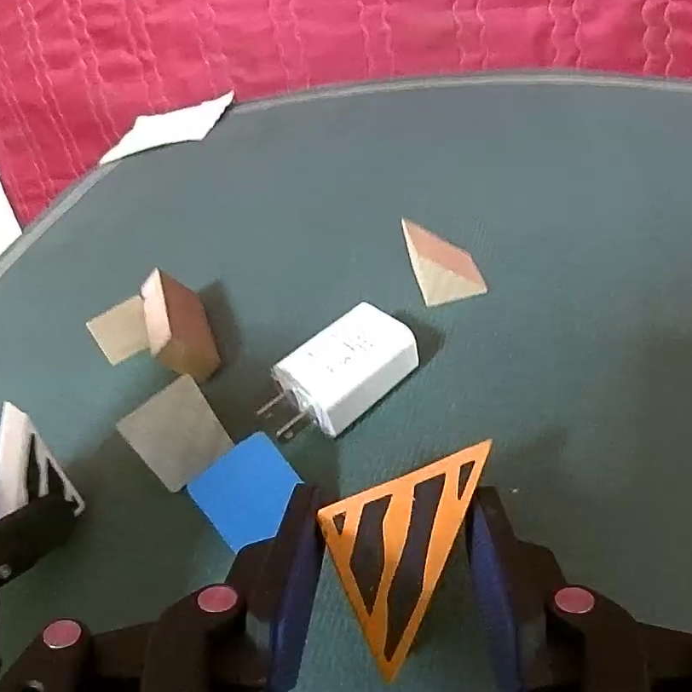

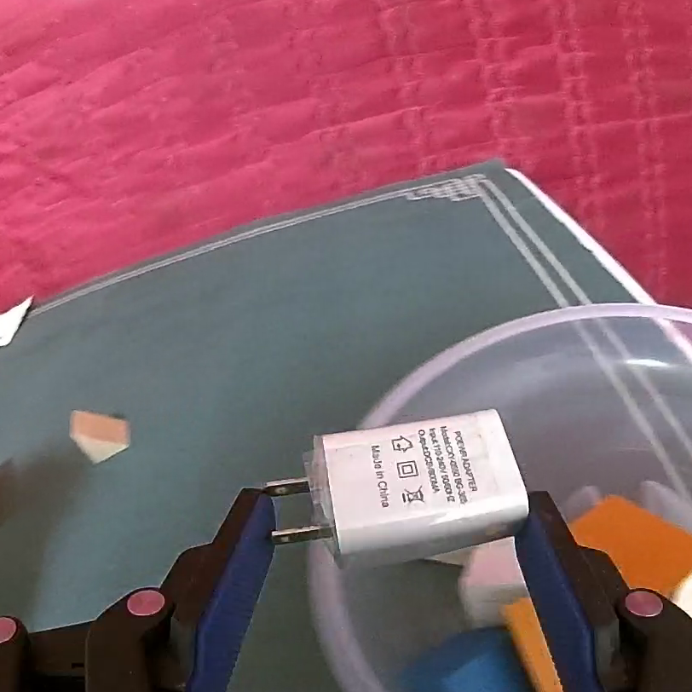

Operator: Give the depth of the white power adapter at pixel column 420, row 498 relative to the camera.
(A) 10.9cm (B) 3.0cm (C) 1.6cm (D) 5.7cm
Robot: (A)
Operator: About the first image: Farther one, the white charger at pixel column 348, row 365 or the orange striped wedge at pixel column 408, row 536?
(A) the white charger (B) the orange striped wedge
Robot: (A)
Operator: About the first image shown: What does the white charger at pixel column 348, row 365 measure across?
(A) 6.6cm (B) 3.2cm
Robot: (B)
